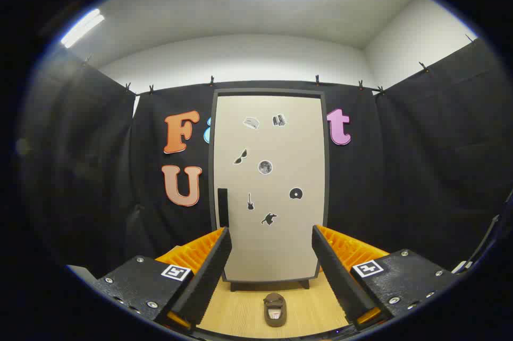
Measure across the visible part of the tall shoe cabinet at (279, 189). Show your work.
True size ≈ 36.3 cm
Edge pixels: (210, 189), (328, 189)
Size in pixels = 328 − 210 = 118 px
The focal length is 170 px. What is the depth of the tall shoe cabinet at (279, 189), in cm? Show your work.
Depth = focal length × true size ÷ size in pixels = 170 × 36.3 ÷ 118 = 52.3 cm
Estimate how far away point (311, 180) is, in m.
0.515
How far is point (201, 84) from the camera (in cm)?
107.9
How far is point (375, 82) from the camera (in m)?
1.566
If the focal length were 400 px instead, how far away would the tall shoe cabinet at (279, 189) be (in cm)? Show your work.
Depth = focal length × true size ÷ size in pixels = 400 × 36.3 ÷ 118 = 123.1 cm
